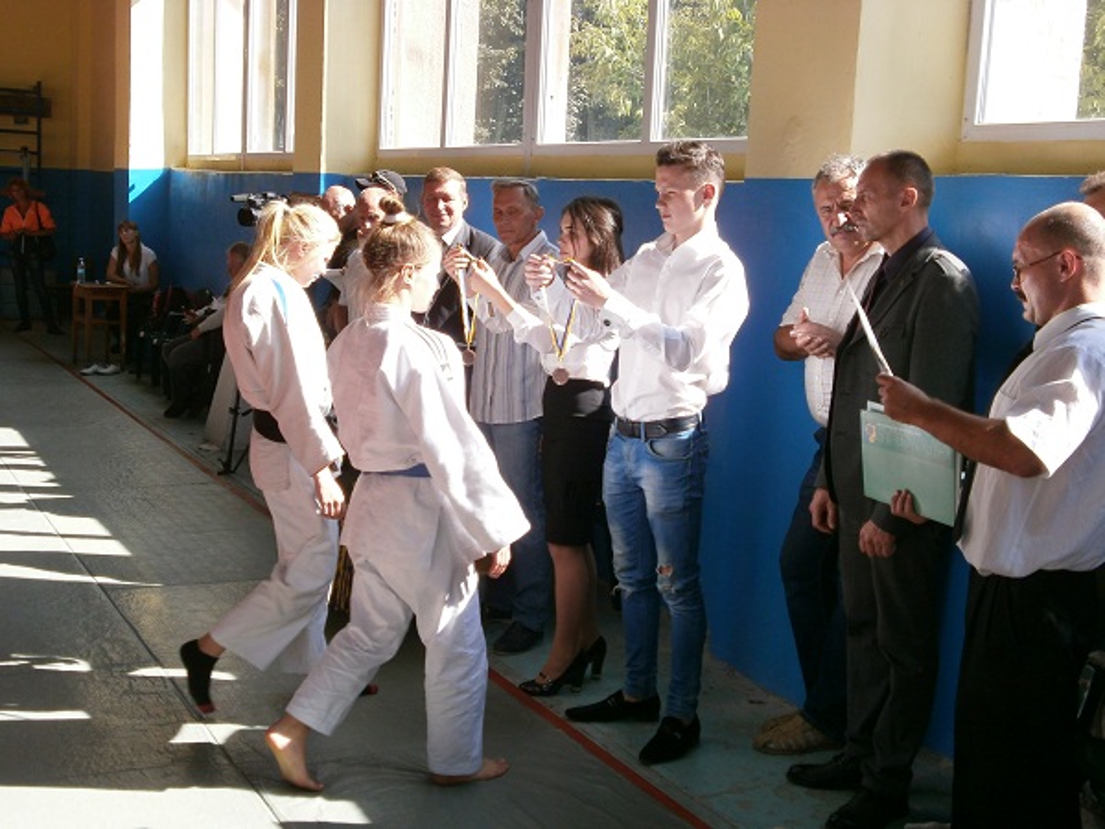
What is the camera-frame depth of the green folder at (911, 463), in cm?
333.0
